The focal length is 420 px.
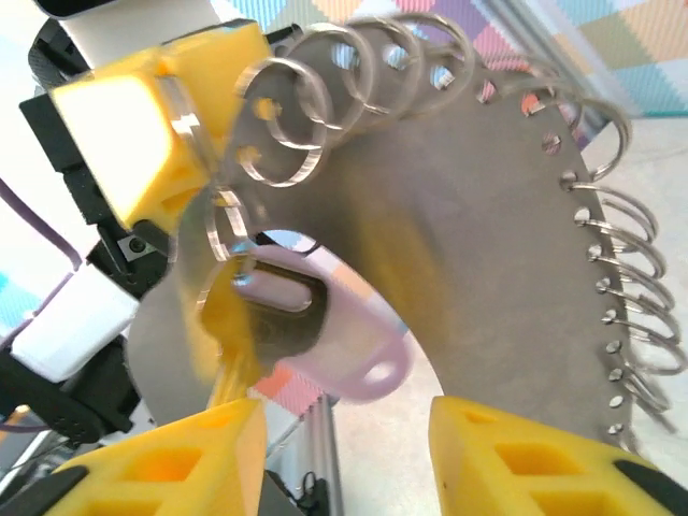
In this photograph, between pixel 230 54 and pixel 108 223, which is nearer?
pixel 230 54

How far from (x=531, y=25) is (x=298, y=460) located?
0.849 m

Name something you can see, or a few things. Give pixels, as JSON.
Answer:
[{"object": "lilac key", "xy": [346, 342]}]

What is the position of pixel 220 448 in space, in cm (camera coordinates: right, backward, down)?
(-1.9, -6.9, 3.1)

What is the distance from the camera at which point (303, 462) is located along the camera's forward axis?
76.1cm

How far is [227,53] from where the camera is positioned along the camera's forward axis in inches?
3.48

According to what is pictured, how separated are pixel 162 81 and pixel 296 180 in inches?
1.16

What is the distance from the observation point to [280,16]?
662 mm

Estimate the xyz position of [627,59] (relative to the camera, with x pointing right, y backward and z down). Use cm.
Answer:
(40.5, -58.8, -28.1)

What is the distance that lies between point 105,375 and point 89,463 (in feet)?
1.352

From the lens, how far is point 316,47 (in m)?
0.077

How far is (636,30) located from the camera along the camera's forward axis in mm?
533

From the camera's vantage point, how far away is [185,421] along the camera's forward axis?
0.079m

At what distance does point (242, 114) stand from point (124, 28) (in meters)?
0.099

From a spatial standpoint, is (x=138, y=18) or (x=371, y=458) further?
(x=371, y=458)

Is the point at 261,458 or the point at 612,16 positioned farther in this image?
the point at 612,16

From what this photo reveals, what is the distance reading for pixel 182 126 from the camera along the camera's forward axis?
7.7 centimetres

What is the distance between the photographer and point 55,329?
33.6cm
